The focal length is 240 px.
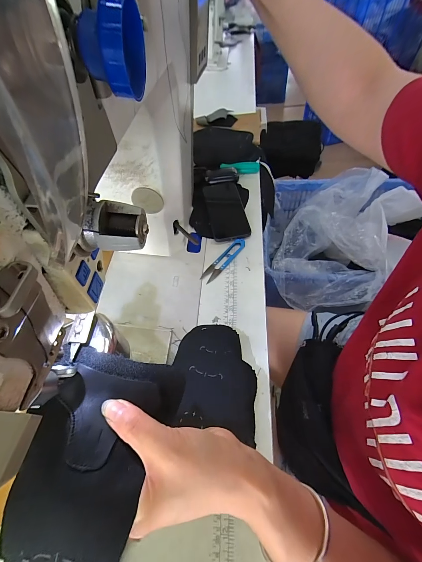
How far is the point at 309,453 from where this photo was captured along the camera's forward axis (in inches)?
15.16

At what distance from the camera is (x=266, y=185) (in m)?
0.614

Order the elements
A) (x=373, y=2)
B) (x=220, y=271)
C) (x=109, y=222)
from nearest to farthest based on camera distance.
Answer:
(x=109, y=222) < (x=220, y=271) < (x=373, y=2)

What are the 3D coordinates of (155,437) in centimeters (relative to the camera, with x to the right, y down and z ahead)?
(-3.9, 11.0, 17.2)

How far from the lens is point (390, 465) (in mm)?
211

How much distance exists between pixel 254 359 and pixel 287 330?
0.215 m

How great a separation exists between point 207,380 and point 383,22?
102.30 inches

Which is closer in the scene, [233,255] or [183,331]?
[183,331]

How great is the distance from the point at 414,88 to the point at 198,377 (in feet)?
1.339

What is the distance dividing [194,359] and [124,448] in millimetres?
165

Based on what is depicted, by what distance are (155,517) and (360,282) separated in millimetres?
634

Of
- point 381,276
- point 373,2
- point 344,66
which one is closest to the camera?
point 344,66

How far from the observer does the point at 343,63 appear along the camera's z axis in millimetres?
321

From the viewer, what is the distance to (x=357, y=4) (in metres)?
1.614

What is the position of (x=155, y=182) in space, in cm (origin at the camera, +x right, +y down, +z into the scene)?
(-7.7, -13.8, 33.9)

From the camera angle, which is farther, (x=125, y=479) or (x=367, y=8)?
(x=367, y=8)

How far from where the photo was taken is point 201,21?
34.6 centimetres

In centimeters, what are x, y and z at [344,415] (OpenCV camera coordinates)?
(18.9, 19.0, 34.6)

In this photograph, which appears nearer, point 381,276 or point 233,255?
point 233,255

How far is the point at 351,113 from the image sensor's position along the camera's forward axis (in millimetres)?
328

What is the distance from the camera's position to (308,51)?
0.329 meters

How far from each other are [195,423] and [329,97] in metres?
0.474

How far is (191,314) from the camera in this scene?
42.2 cm
